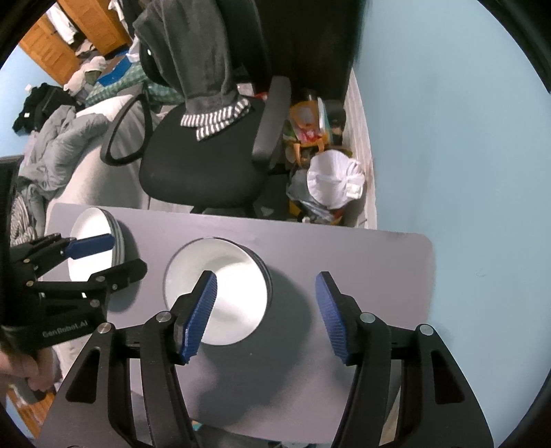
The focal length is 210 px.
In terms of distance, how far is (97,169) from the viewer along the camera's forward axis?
75.2 cm

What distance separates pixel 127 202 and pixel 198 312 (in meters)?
1.165

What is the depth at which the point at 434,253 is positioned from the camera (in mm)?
250

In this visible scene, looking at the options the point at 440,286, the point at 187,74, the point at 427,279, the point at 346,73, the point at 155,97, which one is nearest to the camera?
the point at 440,286

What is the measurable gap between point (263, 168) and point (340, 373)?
0.394 metres

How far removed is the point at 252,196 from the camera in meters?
0.570

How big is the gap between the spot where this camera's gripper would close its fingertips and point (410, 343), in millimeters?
89

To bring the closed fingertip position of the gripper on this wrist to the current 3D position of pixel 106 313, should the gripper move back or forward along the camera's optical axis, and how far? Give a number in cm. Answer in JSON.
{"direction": "back", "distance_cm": 3.5}

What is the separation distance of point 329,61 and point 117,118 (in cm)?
82.8

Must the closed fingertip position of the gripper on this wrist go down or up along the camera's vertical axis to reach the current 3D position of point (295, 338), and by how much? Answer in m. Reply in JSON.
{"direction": "down", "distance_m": 0.121}

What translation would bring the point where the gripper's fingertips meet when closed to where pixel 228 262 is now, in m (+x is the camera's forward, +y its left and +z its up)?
(0.112, 0.046, -0.008)

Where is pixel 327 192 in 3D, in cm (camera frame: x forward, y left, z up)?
(66.2, -19.3, 10.2)

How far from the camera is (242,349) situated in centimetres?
26.5

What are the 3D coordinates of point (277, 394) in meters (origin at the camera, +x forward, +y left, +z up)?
(0.242, -0.015, -0.254)

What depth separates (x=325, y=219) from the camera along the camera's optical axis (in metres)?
0.758

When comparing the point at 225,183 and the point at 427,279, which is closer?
the point at 427,279

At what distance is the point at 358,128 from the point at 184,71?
25.64 inches

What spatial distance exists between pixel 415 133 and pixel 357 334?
1.305ft

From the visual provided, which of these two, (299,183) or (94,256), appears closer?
(94,256)

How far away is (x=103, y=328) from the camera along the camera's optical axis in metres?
0.063

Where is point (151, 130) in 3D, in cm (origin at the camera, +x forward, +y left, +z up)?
(65.8, 43.7, 35.2)

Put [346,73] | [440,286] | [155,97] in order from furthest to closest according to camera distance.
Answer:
[155,97]
[346,73]
[440,286]

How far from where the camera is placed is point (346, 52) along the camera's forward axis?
0.596 m

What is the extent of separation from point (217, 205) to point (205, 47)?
0.486m

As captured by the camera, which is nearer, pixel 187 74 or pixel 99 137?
pixel 187 74

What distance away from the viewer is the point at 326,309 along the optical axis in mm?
100

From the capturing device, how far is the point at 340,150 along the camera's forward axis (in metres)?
0.880
